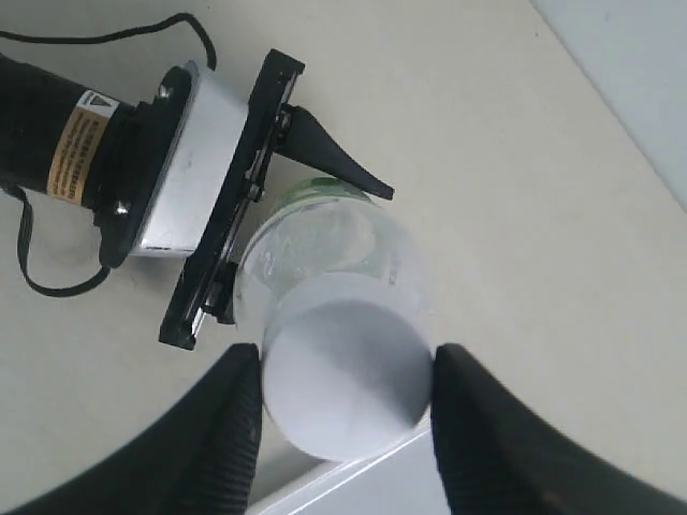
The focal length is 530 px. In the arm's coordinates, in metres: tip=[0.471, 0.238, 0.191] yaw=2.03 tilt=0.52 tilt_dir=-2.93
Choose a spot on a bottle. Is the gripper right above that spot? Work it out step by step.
Bottle: at (330, 295)
Spot straight below the gripper: (291, 339)
Gap right in the image ≈ -0.006 m (measured in the arm's xy plane; from this camera angle, the point appears right of the landing spot)
Gap up in the image ≈ 0.019 m
Image right, in the arm's axes = (cos(yaw), sin(yaw)) = (cos(2.03), sin(2.03)) = (-0.443, 0.896)
Image up, in the arm's axes = (-sin(yaw), cos(yaw)) = (-0.896, -0.443)
Move = gap right * image right + gap up * image up = -0.006 * (-0.443, 0.896) + 0.019 * (-0.896, -0.443) = (-0.014, -0.014) m
New position = tip + move = (0.471, 0.238) + (-0.014, -0.014) = (0.457, 0.224) m
Distance to move = sqrt((-0.014)^2 + (-0.014)^2) = 0.01980 m
Lined up (within 0.02 m)? 0.01980 < 0.02, so yes
